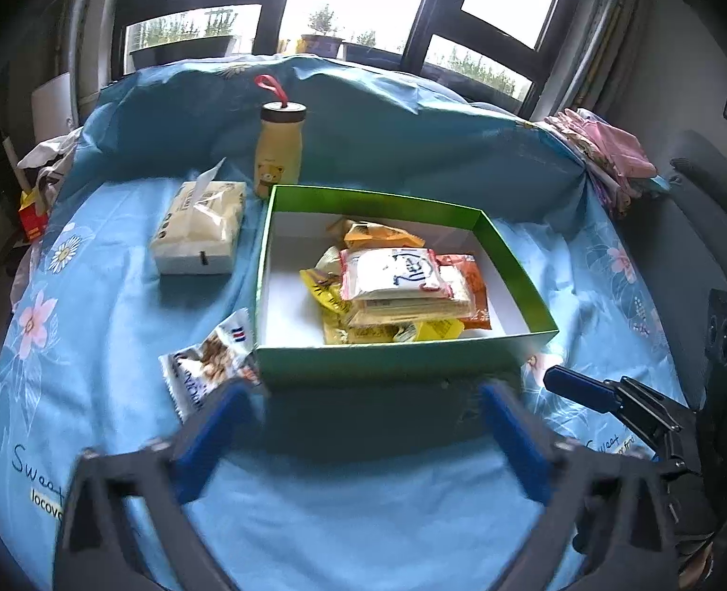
Please tell me whether the surface at x=451, y=311 or the surface at x=401, y=122 is farther from the camera.
The surface at x=401, y=122.

Say which is more distant from the camera: the surface at x=321, y=182 or the surface at x=418, y=354.
The surface at x=321, y=182.

I want the depth gap: how far behind the surface at x=349, y=514 is the surface at x=135, y=220, in mm?
137 millimeters.

How much distance separates the camera from the surface at x=425, y=369, in mm?
228 millimeters.

Using depth, how far is the surface at x=425, y=369 from the surface at x=135, y=220, in mm?
409 millimeters.

